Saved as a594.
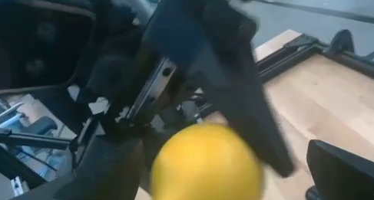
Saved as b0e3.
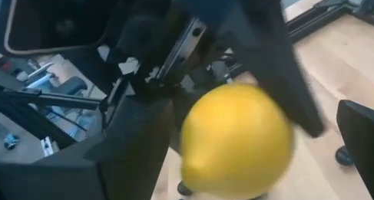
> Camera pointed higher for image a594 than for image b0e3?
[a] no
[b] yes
[b] yes
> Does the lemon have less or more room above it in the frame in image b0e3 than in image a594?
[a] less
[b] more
[a] less
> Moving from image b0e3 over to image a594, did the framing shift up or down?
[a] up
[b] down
[a] up
